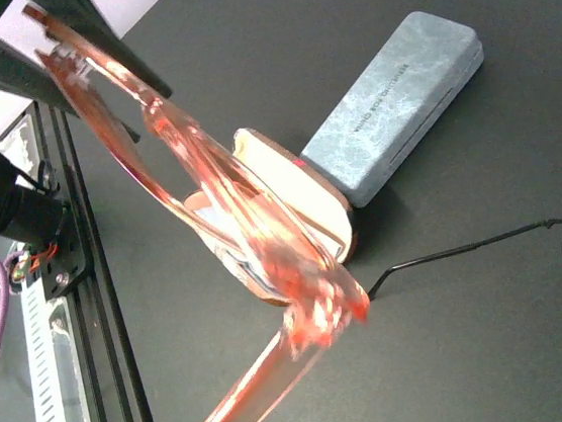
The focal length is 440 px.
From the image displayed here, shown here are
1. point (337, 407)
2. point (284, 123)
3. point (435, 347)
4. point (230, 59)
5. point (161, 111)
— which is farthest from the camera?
point (230, 59)

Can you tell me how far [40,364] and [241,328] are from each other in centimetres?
26.6

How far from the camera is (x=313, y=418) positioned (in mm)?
305

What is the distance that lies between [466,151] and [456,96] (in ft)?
0.168

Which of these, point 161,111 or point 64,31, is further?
point 64,31

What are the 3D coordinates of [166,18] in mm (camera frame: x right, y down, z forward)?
(-159, -270, 640)

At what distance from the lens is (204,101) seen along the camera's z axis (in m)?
0.514

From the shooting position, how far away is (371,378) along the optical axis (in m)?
0.294

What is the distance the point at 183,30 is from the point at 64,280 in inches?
13.70

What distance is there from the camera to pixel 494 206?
29.0 centimetres

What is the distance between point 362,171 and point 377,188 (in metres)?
0.026

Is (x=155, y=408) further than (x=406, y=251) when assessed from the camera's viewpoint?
Yes

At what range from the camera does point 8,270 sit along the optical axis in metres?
0.598

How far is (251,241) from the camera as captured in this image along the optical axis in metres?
0.080

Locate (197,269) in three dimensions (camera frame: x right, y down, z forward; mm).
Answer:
(-77, 56, 422)

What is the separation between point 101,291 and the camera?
489 millimetres

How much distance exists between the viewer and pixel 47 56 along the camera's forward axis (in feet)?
0.496

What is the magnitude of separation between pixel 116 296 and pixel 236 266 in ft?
0.647

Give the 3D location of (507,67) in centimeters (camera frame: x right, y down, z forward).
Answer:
(17.6, -11.1, 32.4)

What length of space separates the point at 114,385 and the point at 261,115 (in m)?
0.297

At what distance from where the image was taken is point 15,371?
512 millimetres

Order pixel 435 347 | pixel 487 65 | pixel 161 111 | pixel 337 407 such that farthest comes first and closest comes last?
pixel 487 65, pixel 337 407, pixel 435 347, pixel 161 111

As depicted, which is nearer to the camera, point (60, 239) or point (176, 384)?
point (176, 384)
